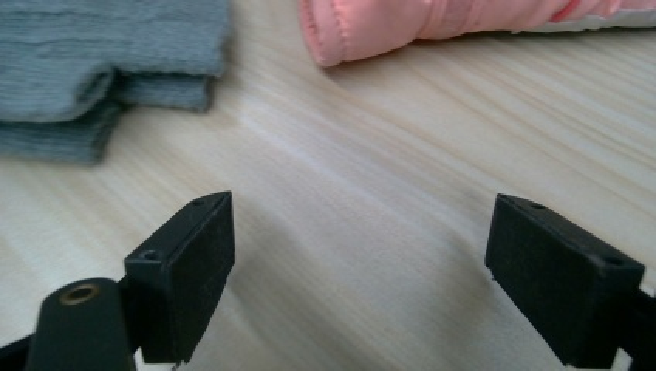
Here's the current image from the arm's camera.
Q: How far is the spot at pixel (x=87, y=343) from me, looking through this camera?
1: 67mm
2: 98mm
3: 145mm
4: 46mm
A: 4: 46mm
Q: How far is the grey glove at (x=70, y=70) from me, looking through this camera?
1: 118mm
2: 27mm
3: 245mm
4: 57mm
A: 1: 118mm
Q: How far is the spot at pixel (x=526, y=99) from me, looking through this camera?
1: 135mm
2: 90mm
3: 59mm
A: 1: 135mm
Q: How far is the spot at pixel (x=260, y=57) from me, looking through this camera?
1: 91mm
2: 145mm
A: 2: 145mm
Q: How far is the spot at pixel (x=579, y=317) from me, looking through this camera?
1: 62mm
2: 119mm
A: 1: 62mm
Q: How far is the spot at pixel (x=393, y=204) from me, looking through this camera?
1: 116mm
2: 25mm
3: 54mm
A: 1: 116mm
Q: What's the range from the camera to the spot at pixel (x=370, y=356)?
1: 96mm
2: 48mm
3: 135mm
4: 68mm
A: 1: 96mm
